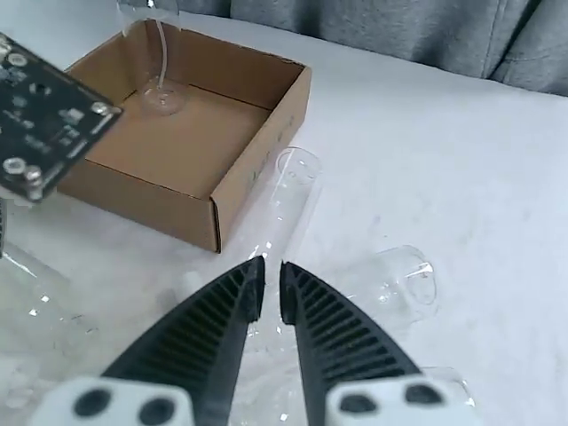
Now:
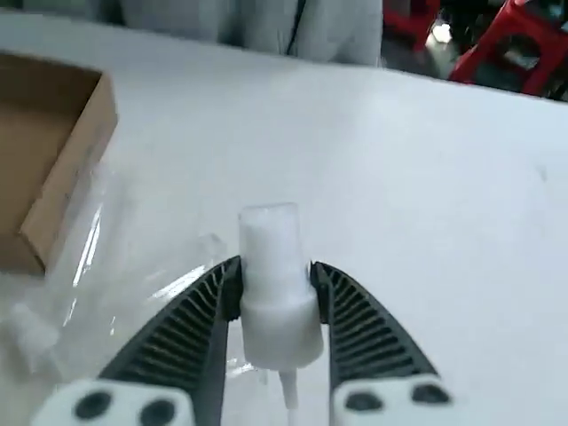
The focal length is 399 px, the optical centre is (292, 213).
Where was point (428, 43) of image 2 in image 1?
out of view
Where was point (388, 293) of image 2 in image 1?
out of view
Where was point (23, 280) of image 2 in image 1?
[194, 253]
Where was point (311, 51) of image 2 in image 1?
[523, 75]
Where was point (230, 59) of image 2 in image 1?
[424, 77]
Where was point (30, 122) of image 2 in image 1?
[226, 109]
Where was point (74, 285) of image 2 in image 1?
hidden
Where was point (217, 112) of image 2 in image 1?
[406, 126]
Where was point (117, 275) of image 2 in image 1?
hidden
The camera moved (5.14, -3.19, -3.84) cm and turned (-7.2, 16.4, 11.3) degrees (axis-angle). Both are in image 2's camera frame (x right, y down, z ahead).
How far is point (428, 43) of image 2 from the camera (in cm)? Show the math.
Same point in image 1: out of view, so can't triangulate
Depth ≈ 159.2 cm
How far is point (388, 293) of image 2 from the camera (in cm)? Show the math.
Same point in image 1: out of view, so can't triangulate
Depth ≈ 32.0 cm
